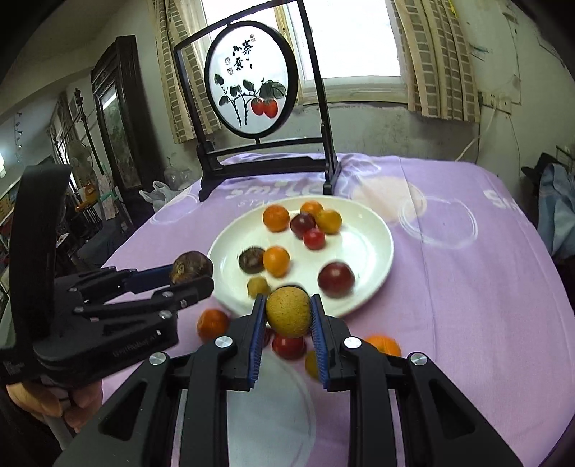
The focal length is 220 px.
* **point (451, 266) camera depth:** 0.23 m
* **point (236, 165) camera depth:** 0.56 m
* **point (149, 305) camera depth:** 0.11 m
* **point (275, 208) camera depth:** 0.36 m
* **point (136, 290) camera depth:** 0.15 m
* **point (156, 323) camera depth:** 0.09 m
